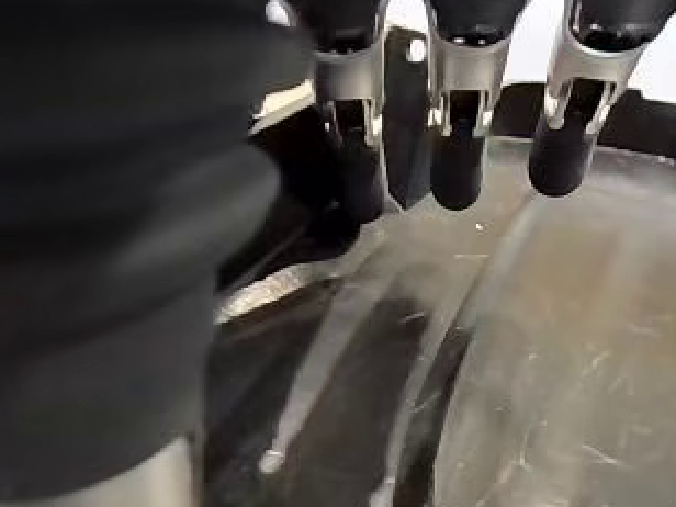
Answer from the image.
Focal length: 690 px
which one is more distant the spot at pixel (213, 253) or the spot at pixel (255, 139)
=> the spot at pixel (255, 139)
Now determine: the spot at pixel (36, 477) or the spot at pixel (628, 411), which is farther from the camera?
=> the spot at pixel (628, 411)
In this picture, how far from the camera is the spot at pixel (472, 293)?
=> 20.0 centimeters
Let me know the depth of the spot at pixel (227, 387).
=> 16.6 centimeters
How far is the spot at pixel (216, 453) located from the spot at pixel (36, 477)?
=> 8.9 centimeters
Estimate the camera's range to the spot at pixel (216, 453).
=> 15.0 centimeters
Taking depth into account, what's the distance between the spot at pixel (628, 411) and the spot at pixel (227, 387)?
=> 9.9 centimeters
